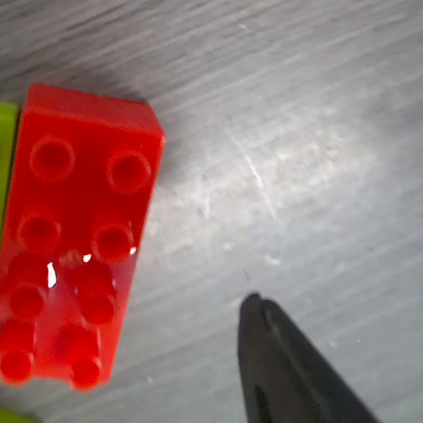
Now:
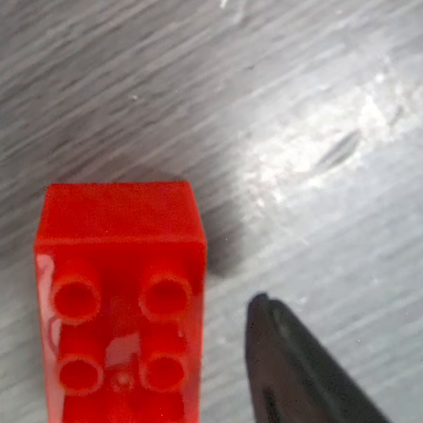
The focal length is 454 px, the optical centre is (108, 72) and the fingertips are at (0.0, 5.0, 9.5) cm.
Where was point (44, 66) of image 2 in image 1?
out of view
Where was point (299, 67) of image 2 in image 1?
[370, 24]
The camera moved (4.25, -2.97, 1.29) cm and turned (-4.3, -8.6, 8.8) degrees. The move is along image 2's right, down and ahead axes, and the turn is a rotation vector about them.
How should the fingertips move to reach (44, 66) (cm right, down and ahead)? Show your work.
Match in image 1: out of view, so can't triangulate
Estimated depth ~ 9.1 cm
Right of the camera = (x - centre x) * depth / focal length = (44 - 108) * 9.1 / 454 = -1.3 cm
Down from the camera = (y - centre y) * depth / focal length = (66 - 72) * 9.1 / 454 = -0.1 cm
From the fingertips = (right, down, depth) - fingertips = (-1.3, -0.1, 9.1) - (0.0, 5.0, 9.5) = (-1.3, -5.1, -0.4) cm
Is that point where the fingertips would close? no
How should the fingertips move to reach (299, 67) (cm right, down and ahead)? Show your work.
Match in image 1: (370, 24)
Lens distortion: small
Corrected for the turn = (370, 24) rotated by (4.3, 8.6, -8.8) degrees = (460, -68)
Shift in x = 460 - 299 = 161 px
Pixels from centre = 460 - 108 = 352 px
Depth = (focal length * move right - pixels from centre * move ahead) / shift = (454 * 4.25 - 352 * 1.29) / 161 = (1929.5 - 454.08) / 161 = 1475.42 / 161 = 9.2 cm
Right of the camera = (x - centre x) * depth / focal length = (299 - 108) * 9.2 / 454 = 3.9 cm
Down from the camera = (y - centre y) * depth / focal length = (67 - 72) * 9.2 / 454 = -0.1 cm
From the fingertips = (right, down, depth) - fingertips = (3.9, -0.1, 9.2) - (0.0, 5.0, 9.5) = (3.9, -5.1, -0.3) cm
Is that point where the fingertips would close? no
